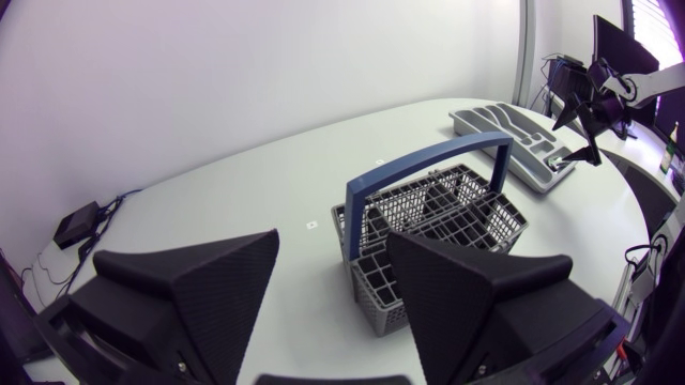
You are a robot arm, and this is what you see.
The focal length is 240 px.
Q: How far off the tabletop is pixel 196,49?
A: It's 33.5 cm up.
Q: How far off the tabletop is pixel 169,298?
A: It's 29.3 cm up.
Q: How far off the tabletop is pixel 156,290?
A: Its height is 29.5 cm.
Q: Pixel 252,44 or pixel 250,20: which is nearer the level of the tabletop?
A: It's pixel 252,44.
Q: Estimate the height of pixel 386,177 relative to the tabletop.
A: Its height is 21.1 cm.
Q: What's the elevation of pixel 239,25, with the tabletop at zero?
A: Its height is 36.4 cm.
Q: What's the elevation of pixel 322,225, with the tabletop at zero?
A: It's 0.0 cm up.
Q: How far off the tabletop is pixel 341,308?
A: Its height is 0.0 cm.
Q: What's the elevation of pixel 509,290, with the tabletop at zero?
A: It's 28.4 cm up.
